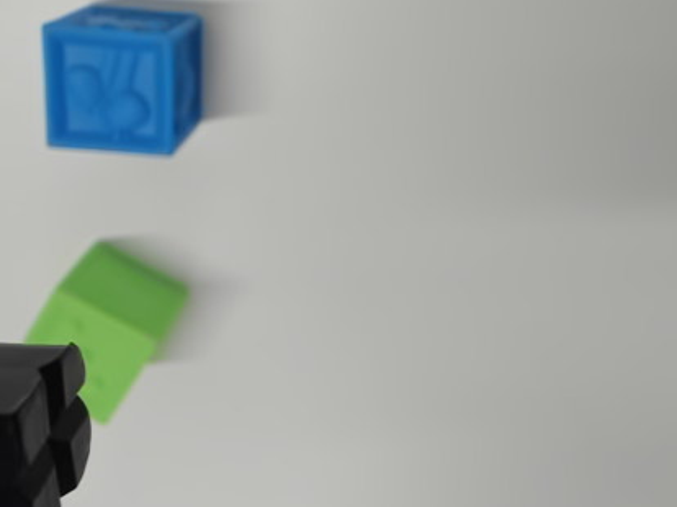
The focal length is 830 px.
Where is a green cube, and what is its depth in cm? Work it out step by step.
Position in the image: (112, 324)
Endpoints: (53, 289), (151, 360)
Apparent size = sqrt((151 - 53)^2 + (360 - 289)^2) = 121 px
True size ≈ 5.6 cm
Distance = focal length * true size / apparent size = 830 * 5.6 / 121 = 38.4 cm
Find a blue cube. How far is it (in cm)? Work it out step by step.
Position in the image: (121, 77)
Endpoints: (44, 80), (201, 80)
Apparent size = 201 - 44 = 157 px
True size ≈ 6.9 cm
Distance = focal length * true size / apparent size = 830 * 6.9 / 157 = 36.5 cm
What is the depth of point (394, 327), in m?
0.451
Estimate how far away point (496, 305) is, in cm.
44.8
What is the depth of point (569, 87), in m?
0.410
